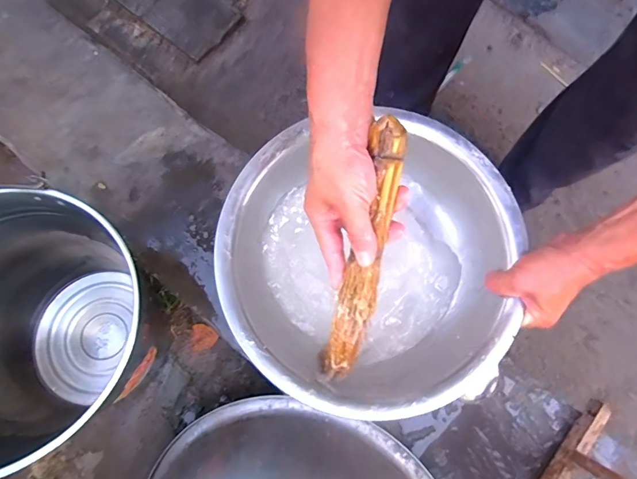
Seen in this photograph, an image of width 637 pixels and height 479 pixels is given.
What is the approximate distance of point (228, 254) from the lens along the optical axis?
1.403 ft

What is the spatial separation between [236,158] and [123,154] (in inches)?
7.64

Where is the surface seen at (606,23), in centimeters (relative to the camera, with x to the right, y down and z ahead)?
(66.4, -49.7, 95.4)

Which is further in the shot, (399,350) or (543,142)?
(543,142)

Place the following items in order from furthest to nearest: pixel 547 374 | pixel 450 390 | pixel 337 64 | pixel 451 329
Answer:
pixel 547 374 > pixel 451 329 > pixel 450 390 > pixel 337 64

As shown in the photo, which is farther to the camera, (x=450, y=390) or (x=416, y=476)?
(x=416, y=476)

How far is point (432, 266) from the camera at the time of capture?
1.643ft

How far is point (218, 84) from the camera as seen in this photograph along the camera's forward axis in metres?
1.048

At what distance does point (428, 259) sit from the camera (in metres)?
0.502

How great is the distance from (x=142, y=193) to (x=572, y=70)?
1.088m

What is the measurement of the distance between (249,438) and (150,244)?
0.331 m

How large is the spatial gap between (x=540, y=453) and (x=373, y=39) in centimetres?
61.1

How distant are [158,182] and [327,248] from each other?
44.4 cm

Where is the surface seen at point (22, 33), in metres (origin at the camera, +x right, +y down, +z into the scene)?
(-0.542, -0.377, 0.757)

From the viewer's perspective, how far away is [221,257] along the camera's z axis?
0.425 meters

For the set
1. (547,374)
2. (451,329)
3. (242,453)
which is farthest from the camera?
(547,374)

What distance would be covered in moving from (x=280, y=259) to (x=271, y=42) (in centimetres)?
81.3

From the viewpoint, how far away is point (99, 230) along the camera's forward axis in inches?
27.98

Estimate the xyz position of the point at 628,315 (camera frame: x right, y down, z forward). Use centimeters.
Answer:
(70.3, 17.3, 93.8)

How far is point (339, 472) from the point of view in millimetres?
534

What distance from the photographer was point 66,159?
681mm

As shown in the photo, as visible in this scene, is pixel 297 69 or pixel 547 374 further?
pixel 297 69

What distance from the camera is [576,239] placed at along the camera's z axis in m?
0.386
